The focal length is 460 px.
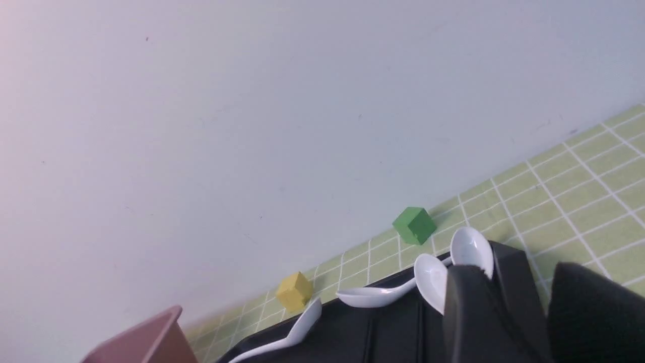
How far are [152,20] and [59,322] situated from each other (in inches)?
21.68

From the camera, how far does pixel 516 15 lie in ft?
1.562

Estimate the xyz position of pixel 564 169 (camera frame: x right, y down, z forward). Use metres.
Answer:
(0.253, -0.016, 0.480)

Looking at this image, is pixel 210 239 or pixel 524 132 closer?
pixel 524 132

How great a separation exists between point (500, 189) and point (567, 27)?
0.182m

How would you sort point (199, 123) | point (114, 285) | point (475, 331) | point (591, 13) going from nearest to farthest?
point (475, 331) < point (591, 13) < point (199, 123) < point (114, 285)

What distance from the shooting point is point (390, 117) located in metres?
0.545

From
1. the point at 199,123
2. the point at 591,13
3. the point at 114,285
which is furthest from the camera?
the point at 114,285

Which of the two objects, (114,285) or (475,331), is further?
(114,285)

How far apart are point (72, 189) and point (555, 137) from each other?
2.075ft

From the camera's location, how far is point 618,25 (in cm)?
46.7

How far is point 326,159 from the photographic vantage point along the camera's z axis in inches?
22.80

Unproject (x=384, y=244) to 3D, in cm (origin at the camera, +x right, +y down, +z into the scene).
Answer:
(7.8, 7.5, 57.1)

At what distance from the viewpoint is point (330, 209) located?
612 mm

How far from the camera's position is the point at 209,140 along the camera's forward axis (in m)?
0.584

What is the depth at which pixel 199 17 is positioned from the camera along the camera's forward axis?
0.513m

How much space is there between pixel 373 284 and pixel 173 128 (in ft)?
1.036

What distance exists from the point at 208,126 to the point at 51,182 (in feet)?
0.835

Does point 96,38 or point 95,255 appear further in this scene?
point 95,255

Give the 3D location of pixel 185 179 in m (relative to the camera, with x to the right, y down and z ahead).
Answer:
(-0.185, -0.008, 0.615)

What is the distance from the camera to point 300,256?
2.133 feet

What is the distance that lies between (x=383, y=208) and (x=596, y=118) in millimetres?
265

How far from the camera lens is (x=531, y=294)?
1.123 feet
